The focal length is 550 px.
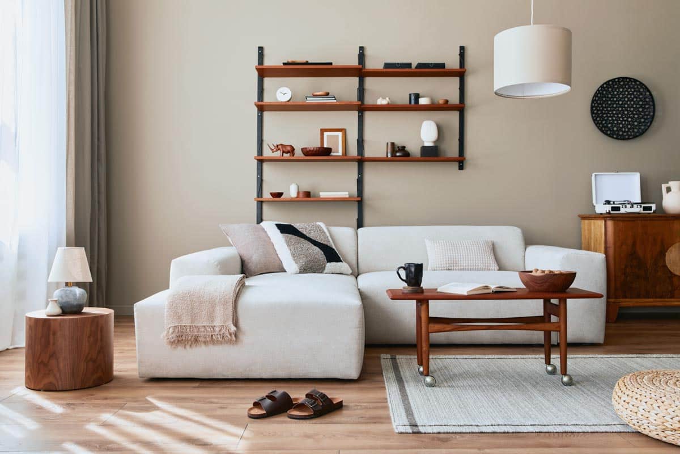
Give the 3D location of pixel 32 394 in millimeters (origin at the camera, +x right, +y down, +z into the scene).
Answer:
(-1312, 715, 2361)

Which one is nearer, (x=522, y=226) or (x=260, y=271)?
(x=260, y=271)

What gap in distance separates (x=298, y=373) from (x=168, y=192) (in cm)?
232

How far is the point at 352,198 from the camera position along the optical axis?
417 cm

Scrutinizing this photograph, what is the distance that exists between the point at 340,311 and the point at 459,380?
2.07ft

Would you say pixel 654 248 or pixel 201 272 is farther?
pixel 654 248

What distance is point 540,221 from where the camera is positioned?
14.2ft

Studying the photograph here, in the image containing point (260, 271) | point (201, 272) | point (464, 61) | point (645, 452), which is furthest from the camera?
point (464, 61)

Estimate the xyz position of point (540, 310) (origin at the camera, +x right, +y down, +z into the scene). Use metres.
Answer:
(1.18, 0.49, 3.25)

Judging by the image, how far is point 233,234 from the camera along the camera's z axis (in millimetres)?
3623

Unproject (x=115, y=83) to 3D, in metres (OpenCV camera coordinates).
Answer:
(-1.76, -1.12, 4.32)

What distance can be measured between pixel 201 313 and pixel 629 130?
360 cm

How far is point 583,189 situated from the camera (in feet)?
14.2

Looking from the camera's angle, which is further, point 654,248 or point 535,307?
point 654,248

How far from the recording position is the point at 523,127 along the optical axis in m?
4.33

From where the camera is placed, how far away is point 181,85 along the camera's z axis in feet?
14.2

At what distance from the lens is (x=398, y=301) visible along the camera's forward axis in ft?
10.7

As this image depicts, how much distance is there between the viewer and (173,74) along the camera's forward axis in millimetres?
4340

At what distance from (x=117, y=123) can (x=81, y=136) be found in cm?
48

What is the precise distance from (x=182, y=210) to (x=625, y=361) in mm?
3191

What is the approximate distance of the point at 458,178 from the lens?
4328 mm

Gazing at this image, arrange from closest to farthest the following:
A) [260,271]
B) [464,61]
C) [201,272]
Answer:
[201,272] < [260,271] < [464,61]

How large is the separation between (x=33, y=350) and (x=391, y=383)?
5.18ft
